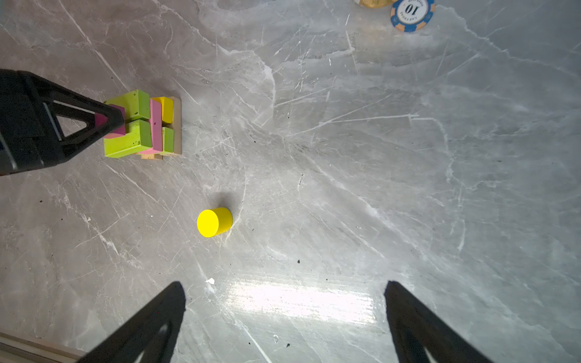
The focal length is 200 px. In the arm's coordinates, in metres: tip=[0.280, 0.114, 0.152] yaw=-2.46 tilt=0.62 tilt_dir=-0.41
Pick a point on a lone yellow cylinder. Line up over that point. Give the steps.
Lone yellow cylinder: at (213, 222)
Going straight down, the gripper lands at: (321, 233)
Error right in the picture ~ -0.117 m
Error up in the picture ~ 0.011 m
Picture right, in the arm's axes = (cos(yaw), sin(yaw)) = (cos(-2.46), sin(-2.46)) = (-0.777, -0.630)
Picture up, in the arm's axes = (-sin(yaw), cos(yaw)) = (0.630, -0.777)
Move = error right * picture right + error up * picture up = -0.117 * (-0.777, -0.630) + 0.011 * (0.630, -0.777) = (0.098, 0.065) m
Target = tip + move = (0.280, 0.114) + (0.098, 0.065) = (0.378, 0.179) m
Distance to move = sqrt(0.098**2 + 0.065**2) = 0.118 m
Already lined up (within 0.02 m)? 0.118 >= 0.02, so no
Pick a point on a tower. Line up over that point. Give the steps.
Tower: at (143, 125)
Going straight down, the gripper lands at: (321, 233)
Error right in the picture ~ -0.198 m
Error up in the picture ~ 0.117 m
Picture right, in the arm's axes = (cos(yaw), sin(yaw)) = (cos(-2.46), sin(-2.46)) = (-0.777, -0.630)
Picture up, in the arm's axes = (-sin(yaw), cos(yaw)) = (0.630, -0.777)
Move = error right * picture right + error up * picture up = -0.198 * (-0.777, -0.630) + 0.117 * (0.630, -0.777) = (0.228, 0.034) m
Target = tip + move = (0.280, 0.114) + (0.228, 0.034) = (0.508, 0.148) m
Distance to move = sqrt(0.228**2 + 0.034**2) = 0.231 m
Already lined up (within 0.02 m)? 0.231 >= 0.02, so no
